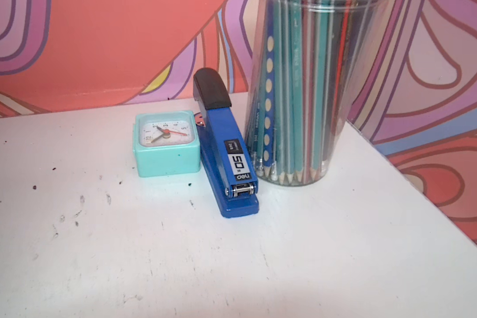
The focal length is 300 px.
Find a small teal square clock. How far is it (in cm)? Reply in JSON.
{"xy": [166, 141], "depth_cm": 28.3}
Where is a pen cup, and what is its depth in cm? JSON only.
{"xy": [319, 16], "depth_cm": 19.4}
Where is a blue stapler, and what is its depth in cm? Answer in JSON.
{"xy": [227, 163], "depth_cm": 24.9}
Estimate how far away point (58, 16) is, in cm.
34.9
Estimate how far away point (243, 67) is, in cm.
42.0
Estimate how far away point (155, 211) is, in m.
0.256
